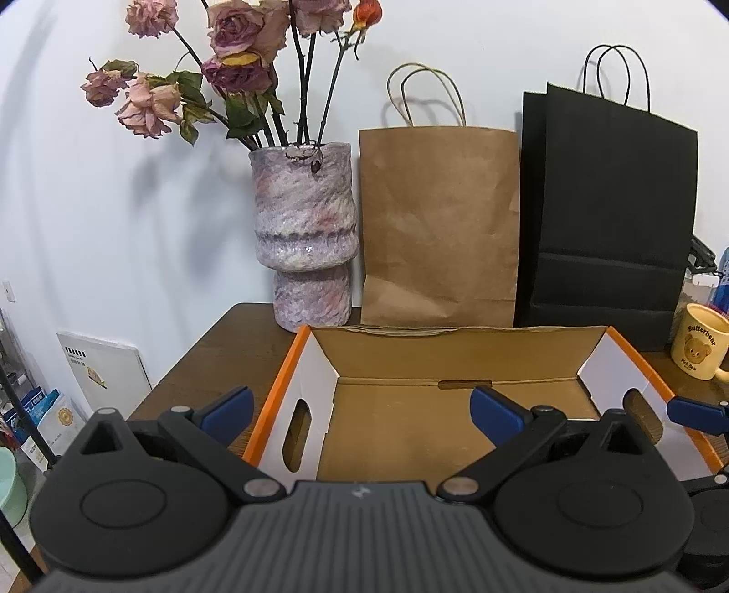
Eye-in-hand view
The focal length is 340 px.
depth order the point at [482, 521] vs the point at [361, 251] - farther	the point at [361, 251]
the point at [613, 104] distance to camera	26 cm
the point at [225, 222] vs the point at [334, 29] nearer camera	the point at [334, 29]
measured depth of the point at [272, 75]	26 cm
camera range to the point at [119, 441]	7 cm
the point at [272, 75]–the point at [482, 521] distance	35 cm
